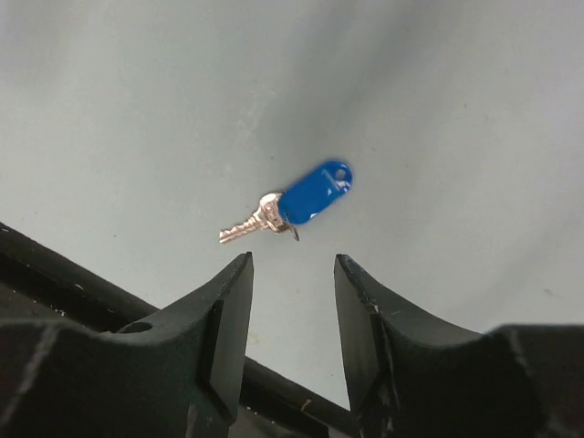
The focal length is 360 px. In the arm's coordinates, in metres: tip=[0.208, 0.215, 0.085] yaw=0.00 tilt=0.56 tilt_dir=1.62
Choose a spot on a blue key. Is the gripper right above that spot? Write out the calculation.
Blue key: pixel (327, 182)
Going straight down, the gripper lands at: (298, 212)
Error right in the image: about 0.017 m
Error up in the image: about 0.018 m
Image right, in the arm's axes = (cos(yaw), sin(yaw)) = (cos(0.00), sin(0.00)) = (1.000, 0.000)
Image up, in the arm's axes = (-sin(yaw), cos(yaw)) = (0.000, 1.000)
Move = error right * image right + error up * image up = 0.017 * (1.000, 0.000) + 0.018 * (0.000, 1.000) = (0.017, 0.018) m
New position = tip + move = (0.208, 0.215) + (0.017, 0.018) = (0.225, 0.233) m
Length of the move = sqrt(0.017^2 + 0.018^2) = 0.025 m
Lined up (within 0.02 m)? 0.025 >= 0.02, so no
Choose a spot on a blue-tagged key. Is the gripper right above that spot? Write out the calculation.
Blue-tagged key: pixel (280, 212)
Going straight down, the gripper lands at: (298, 212)
Error right in the image: about -0.011 m
Error up in the image: about 0.000 m
Image right, in the arm's axes = (cos(yaw), sin(yaw)) = (cos(0.00), sin(0.00)) = (1.000, 0.000)
Image up, in the arm's axes = (-sin(yaw), cos(yaw)) = (0.000, 1.000)
Move = error right * image right + error up * image up = -0.011 * (1.000, 0.000) + 0.000 * (0.000, 1.000) = (-0.011, 0.000) m
New position = tip + move = (0.208, 0.215) + (-0.011, 0.000) = (0.197, 0.215) m
Length of the move = sqrt((-0.011)^2 + 0.000^2) = 0.011 m
Lined up (within 0.02 m)? 0.011 < 0.02, so yes
